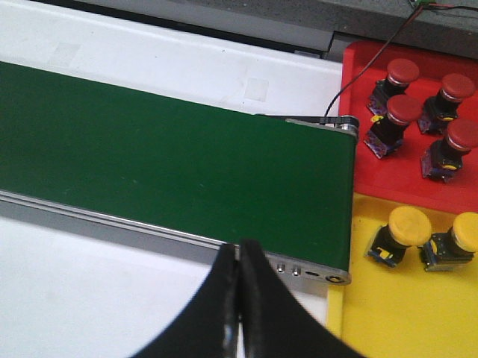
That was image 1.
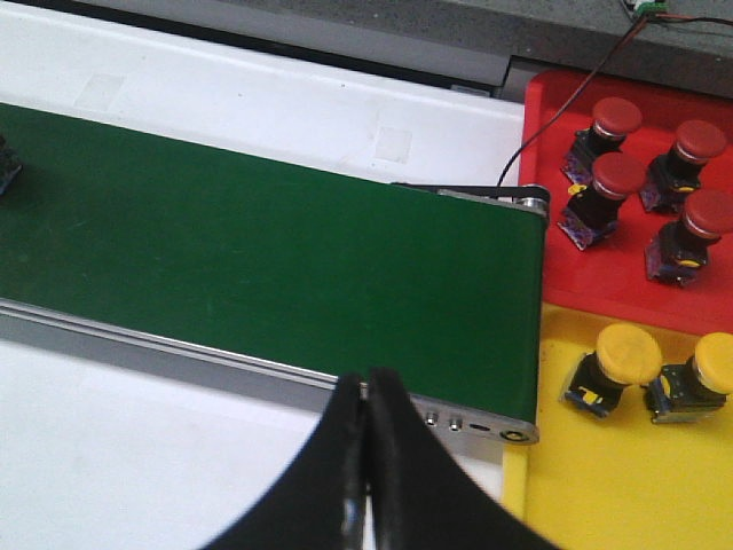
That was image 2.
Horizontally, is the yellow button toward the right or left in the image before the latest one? right
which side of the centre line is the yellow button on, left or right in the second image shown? right
